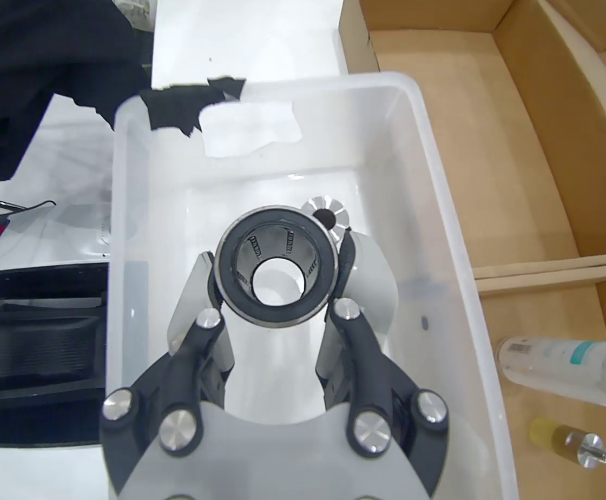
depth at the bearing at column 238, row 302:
10.1 cm
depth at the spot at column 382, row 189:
22.3 cm
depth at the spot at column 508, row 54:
29.9 cm
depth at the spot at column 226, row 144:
20.3 cm
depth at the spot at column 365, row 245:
11.3 cm
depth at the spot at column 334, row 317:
8.8 cm
